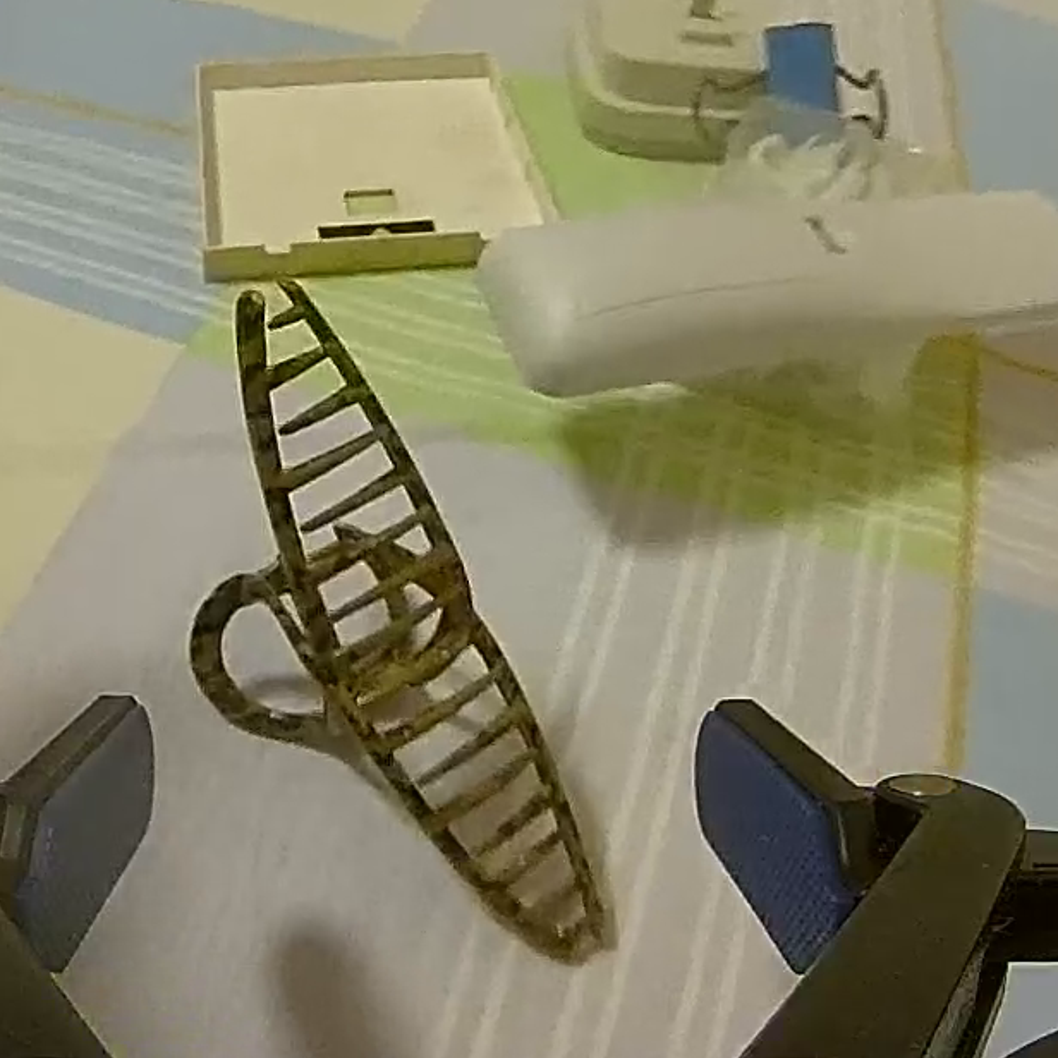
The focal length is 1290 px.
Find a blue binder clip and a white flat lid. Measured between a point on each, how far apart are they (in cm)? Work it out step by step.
Blue binder clip: pixel (806, 71), depth ≈ 31.0 cm
White flat lid: pixel (368, 165), depth ≈ 32.4 cm
Gap in the image plane ≈ 11.4 cm
Depth gap = 32.4 − 31.0 = 1.4 cm
Straight-line distance = √(gap in the image plane² + depth gap²) = √(11.4² + 1.4²) = 11.5 cm
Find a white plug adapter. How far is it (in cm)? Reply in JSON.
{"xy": [668, 54], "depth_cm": 32.5}
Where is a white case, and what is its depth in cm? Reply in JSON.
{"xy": [789, 285], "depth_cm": 22.9}
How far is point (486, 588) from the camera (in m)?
0.232
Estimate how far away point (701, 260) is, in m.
0.229
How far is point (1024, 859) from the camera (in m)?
0.082
